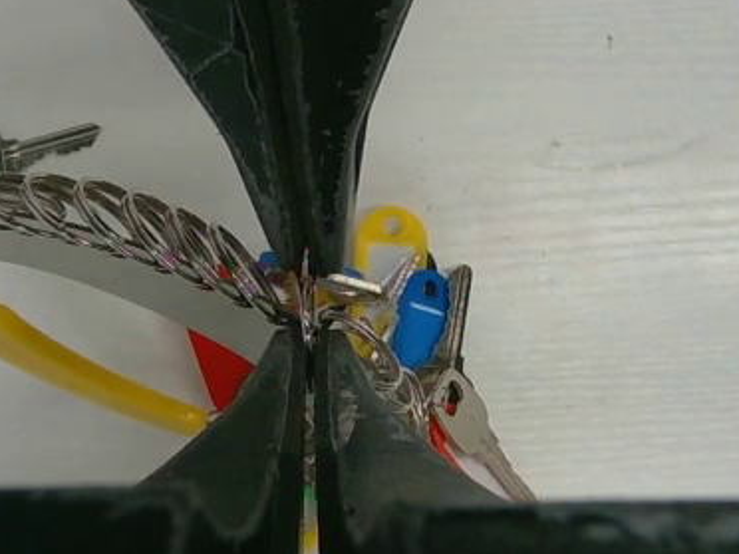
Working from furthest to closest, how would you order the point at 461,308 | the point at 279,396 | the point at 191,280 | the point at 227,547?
the point at 461,308
the point at 191,280
the point at 279,396
the point at 227,547

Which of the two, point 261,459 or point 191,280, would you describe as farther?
point 191,280

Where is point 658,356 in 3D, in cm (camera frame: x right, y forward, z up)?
(8.5, 23.4, -2.3)

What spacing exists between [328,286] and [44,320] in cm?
13.8

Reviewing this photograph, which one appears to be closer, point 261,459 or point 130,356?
point 261,459

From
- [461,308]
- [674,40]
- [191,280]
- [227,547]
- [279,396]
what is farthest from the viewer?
[674,40]

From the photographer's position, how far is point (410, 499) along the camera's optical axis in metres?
0.075

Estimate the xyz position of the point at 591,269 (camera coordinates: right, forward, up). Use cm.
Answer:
(6.7, 23.9, 0.3)

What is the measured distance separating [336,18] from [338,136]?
2.2cm

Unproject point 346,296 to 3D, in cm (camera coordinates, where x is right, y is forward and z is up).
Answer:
(-0.4, 14.3, -0.4)

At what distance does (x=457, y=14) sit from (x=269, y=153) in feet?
0.546

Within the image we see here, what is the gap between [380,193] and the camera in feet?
0.799

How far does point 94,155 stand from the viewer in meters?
0.247

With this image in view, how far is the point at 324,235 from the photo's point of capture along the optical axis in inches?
4.96

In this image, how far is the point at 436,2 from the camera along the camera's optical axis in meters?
0.254

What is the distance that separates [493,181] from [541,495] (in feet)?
0.310

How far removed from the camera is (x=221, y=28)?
0.086 metres

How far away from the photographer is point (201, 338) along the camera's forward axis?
0.227m

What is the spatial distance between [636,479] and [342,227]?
147mm

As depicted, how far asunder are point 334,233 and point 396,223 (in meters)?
0.112

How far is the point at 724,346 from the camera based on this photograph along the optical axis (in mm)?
235

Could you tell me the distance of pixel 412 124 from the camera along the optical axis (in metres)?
0.247

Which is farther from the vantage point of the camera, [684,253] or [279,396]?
[684,253]
